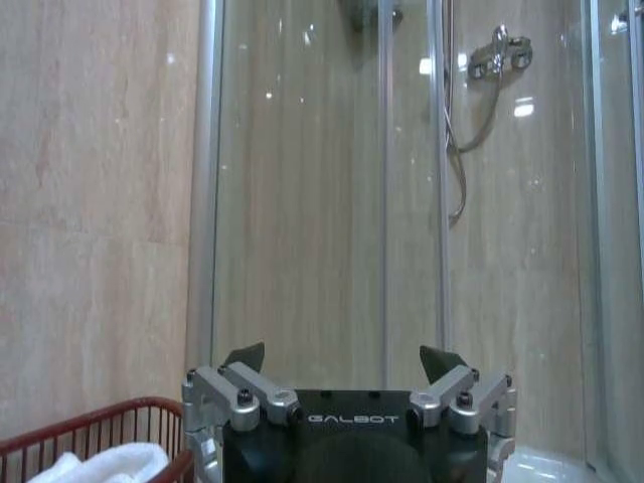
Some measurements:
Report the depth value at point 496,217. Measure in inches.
47.3

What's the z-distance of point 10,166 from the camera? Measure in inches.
16.6

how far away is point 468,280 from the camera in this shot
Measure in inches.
48.2

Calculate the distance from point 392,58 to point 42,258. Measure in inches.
22.8

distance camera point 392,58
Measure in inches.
22.4

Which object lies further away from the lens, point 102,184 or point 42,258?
point 102,184

